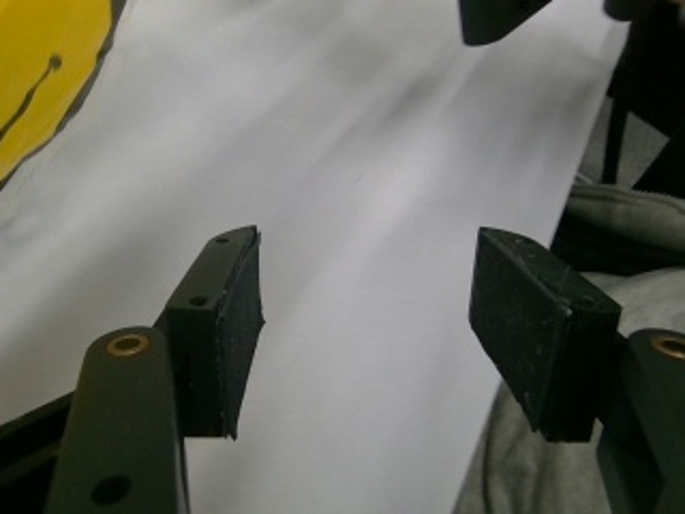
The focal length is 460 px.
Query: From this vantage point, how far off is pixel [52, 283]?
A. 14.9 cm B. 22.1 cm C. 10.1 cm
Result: A
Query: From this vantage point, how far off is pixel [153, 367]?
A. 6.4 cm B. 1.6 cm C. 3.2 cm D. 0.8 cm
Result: A
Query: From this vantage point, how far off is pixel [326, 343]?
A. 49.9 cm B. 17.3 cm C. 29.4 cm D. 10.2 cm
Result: B
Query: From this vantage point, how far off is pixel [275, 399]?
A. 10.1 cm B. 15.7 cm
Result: B
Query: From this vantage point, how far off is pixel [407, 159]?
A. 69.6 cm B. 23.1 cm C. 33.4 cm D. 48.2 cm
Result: B
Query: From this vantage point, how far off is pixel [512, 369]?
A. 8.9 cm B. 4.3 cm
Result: A
